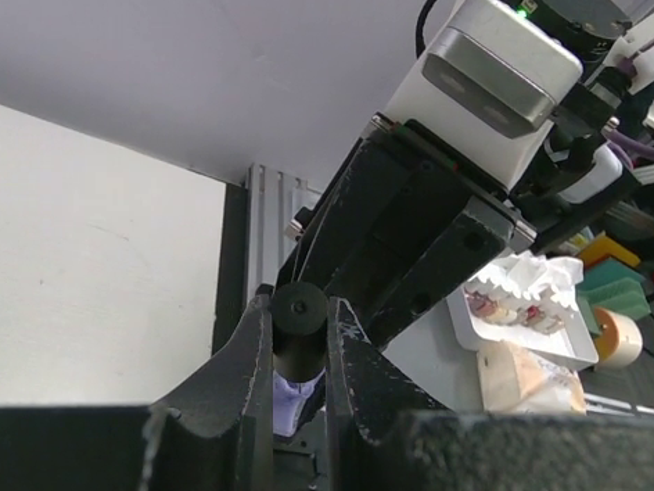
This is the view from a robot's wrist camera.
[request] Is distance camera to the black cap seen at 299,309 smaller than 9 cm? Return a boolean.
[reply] false
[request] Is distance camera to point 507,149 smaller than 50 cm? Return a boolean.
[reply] true
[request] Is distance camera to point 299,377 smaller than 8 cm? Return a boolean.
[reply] false
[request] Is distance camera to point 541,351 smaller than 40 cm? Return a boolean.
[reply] false
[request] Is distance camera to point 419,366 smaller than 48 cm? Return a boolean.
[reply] false
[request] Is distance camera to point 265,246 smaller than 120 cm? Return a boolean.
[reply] true
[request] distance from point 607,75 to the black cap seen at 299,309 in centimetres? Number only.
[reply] 12.6
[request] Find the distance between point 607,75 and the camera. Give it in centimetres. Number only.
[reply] 17.6
